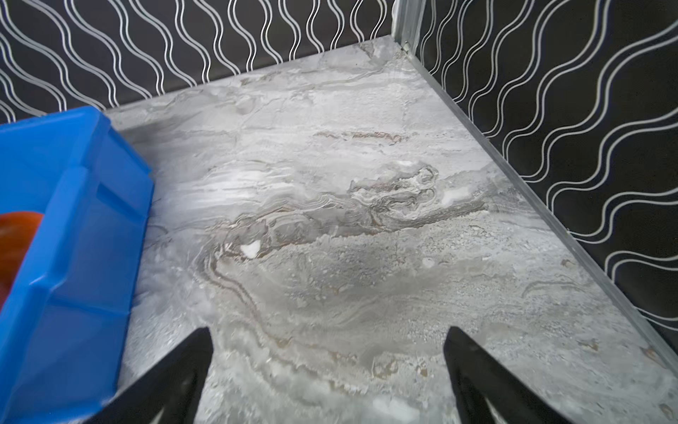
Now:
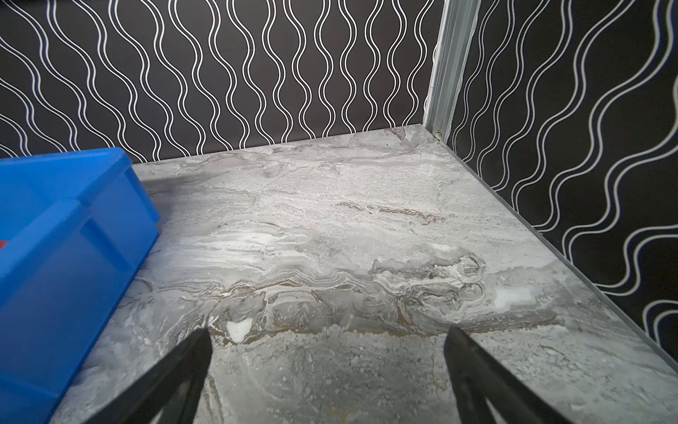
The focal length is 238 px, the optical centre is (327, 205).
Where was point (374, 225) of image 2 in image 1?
[349, 150]
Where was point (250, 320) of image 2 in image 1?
[258, 241]
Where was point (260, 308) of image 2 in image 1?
[264, 232]
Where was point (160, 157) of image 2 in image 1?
[118, 102]
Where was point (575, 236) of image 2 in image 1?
[512, 139]
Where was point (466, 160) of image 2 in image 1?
[432, 72]
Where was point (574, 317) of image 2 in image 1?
[495, 203]
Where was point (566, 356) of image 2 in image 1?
[484, 229]
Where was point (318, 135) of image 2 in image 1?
[285, 58]
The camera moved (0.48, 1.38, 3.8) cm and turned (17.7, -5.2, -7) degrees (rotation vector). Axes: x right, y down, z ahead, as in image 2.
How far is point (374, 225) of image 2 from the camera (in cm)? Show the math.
In image 1: (349, 150)
Lens distortion: small
Corrected for the turn = (349, 150) rotated by (-17.7, 5.2, 7) degrees = (372, 229)
Disparity in y = 229 - 225 = 4 px, too small to triangulate
Depth by eye: about 26.6 cm
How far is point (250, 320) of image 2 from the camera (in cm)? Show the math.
In image 1: (258, 241)
Lens distortion: small, but non-square pixels can throw off triangulation
Depth by eye: about 19.9 cm
